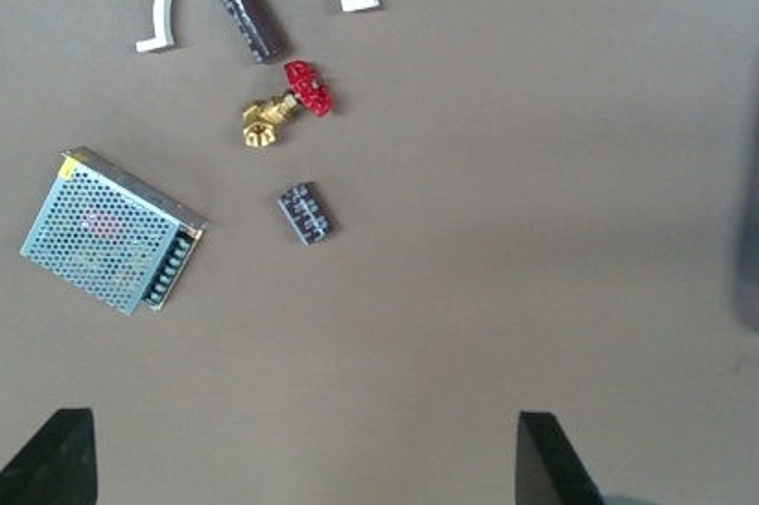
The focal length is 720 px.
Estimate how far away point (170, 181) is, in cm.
62.8
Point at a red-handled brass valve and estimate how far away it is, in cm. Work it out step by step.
Location: (264, 117)
Opposite edges: (243, 123), (321, 81)
Apparent size = sqrt((321 - 243)^2 + (123 - 81)^2) = 89 px
Real size: about 7.2 cm
Distance from the camera = focal length * real size / apparent size = 720 * 7.2 / 89 = 58.2 cm
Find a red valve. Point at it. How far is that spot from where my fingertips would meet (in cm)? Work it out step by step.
Where the fingertips would meet: at (305, 451), depth: about 16.4 cm
Red valve: at (304, 82), depth: about 56.2 cm
Ahead = object depth - fingertip depth = 56.2 - 16.4 = 39.8 cm
Right of the fingertips: about -2.5 cm
Down from the fingertips: about -14.0 cm
Distance = sqrt(ahead^2 + right^2 + down^2) = sqrt(39.8^2 + (-2.5)^2 + (-14.0)^2) = 42.3 cm
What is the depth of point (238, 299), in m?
0.645
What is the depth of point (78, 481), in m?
0.144
